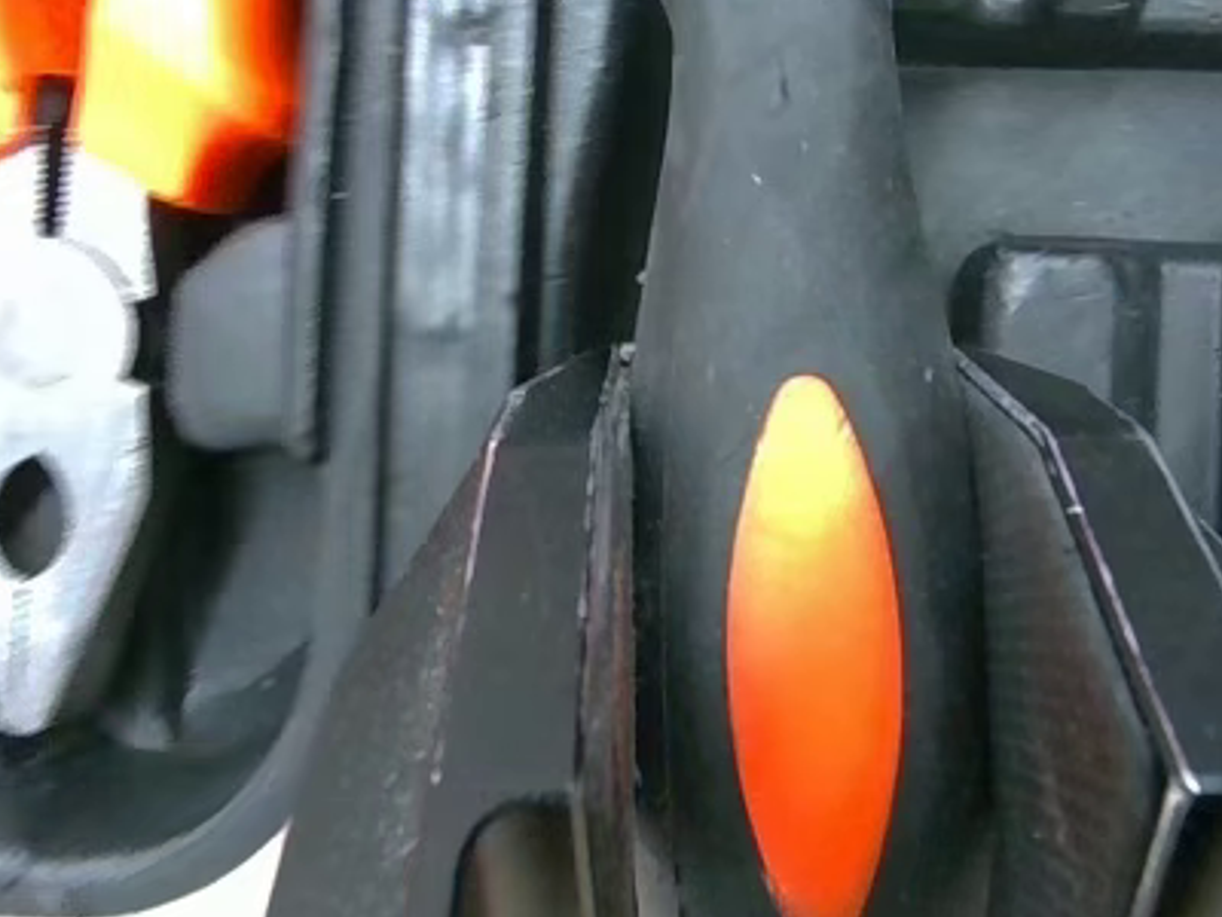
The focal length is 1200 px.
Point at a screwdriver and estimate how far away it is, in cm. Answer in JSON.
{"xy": [771, 22], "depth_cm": 8.4}
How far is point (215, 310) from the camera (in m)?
0.113
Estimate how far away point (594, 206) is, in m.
0.105
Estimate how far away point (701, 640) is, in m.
0.075
